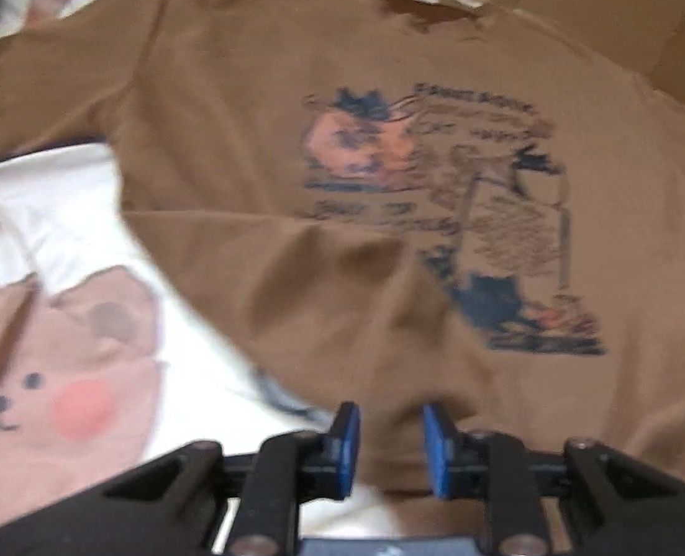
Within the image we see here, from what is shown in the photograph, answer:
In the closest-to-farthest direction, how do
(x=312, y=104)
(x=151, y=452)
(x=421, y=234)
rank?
(x=151, y=452)
(x=421, y=234)
(x=312, y=104)

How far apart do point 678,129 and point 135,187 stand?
0.57 m

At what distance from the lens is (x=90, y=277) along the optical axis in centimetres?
24.5

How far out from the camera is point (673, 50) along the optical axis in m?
0.43

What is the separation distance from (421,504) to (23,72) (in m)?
0.45

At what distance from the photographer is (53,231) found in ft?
0.83

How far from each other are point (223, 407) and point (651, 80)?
64.9 centimetres

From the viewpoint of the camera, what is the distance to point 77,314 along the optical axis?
23.2cm

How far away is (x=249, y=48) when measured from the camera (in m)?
0.36

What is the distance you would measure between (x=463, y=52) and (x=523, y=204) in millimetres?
190

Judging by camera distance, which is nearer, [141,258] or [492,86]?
[141,258]

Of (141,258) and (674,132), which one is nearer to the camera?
(141,258)

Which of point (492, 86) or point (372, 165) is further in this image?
point (492, 86)

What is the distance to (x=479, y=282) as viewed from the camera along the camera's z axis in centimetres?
28.3

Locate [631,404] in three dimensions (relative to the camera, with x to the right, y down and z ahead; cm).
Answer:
(18.6, 8.2, 24.7)

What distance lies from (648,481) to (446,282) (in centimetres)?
21.7

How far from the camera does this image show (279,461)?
8.7 centimetres

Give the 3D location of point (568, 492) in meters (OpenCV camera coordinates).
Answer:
(0.045, 0.044, 0.078)

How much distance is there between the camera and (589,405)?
24.8 cm

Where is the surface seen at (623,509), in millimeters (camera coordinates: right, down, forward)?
(45, 38, 57)

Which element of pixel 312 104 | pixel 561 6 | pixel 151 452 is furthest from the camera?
pixel 561 6

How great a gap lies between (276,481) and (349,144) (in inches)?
11.06

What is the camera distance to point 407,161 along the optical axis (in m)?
0.33
